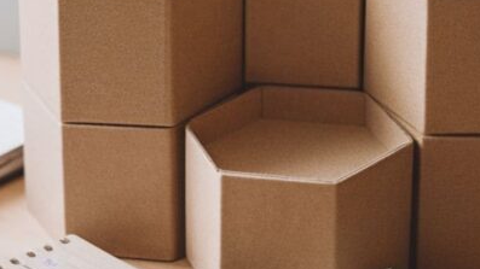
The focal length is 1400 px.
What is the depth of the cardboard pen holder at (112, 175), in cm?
82.2
